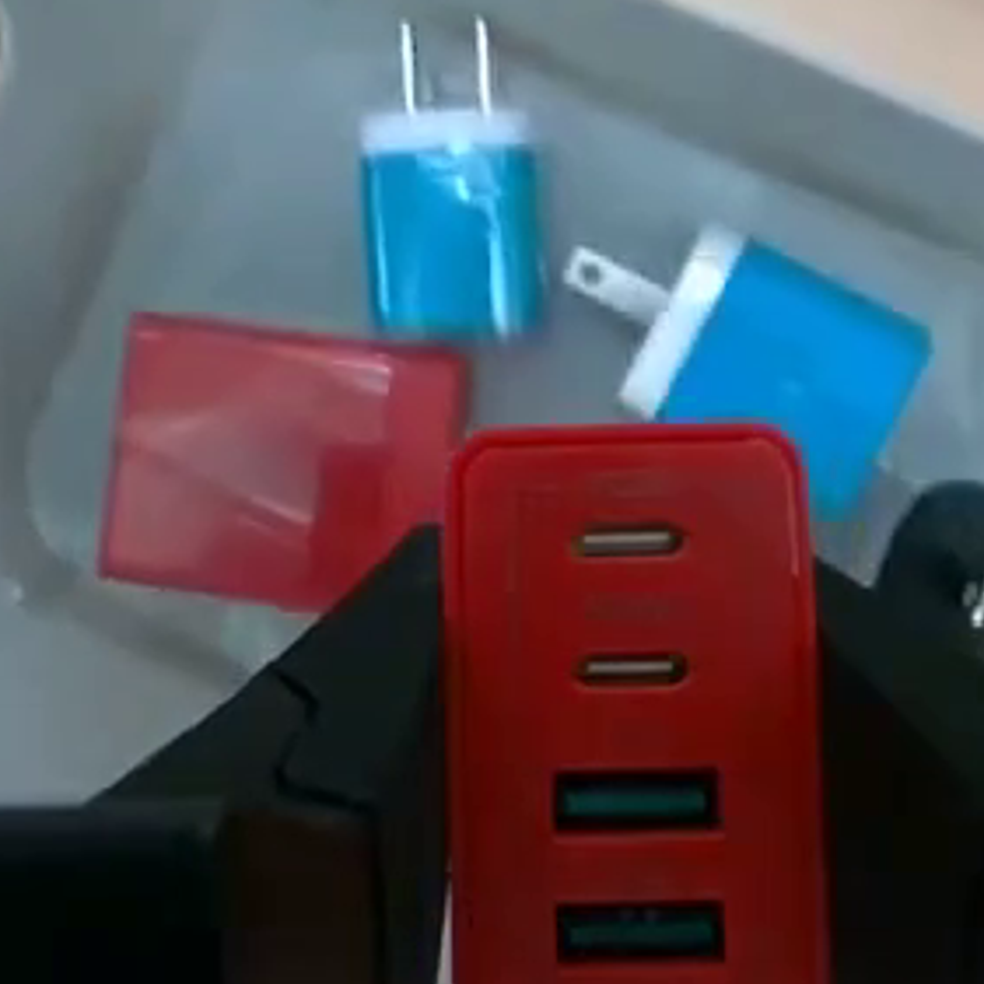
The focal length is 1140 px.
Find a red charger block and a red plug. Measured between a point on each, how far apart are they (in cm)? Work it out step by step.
Red charger block: pixel (285, 432), depth ≈ 18.0 cm
Red plug: pixel (628, 541), depth ≈ 8.4 cm
Gap across the image ≈ 4.4 cm
Depth gap = 18.0 − 8.4 = 9.6 cm
Distance = √(gap across the image² + depth gap²) = √(4.4² + 9.6²) = 10.6 cm
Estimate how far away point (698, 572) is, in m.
0.083
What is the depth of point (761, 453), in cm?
8.5
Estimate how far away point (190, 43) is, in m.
0.201
